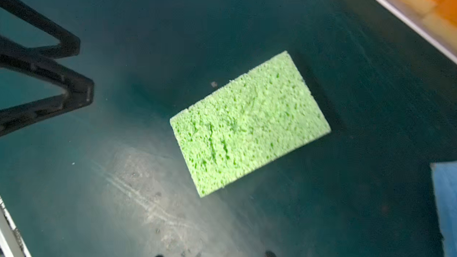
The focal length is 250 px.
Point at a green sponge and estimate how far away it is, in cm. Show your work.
Pixel: (262, 116)
Endpoints: (183, 155), (309, 90)
Size in the image = √((309 − 183)² + (155 − 90)²) = 142 px
Physical size ≈ 11.4 cm
Depth = focal length × physical size / size in the image = 250 × 11.4 / 142 = 20.1 cm
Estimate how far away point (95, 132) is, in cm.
26.3
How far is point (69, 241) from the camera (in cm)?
25.4
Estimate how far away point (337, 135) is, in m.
0.204
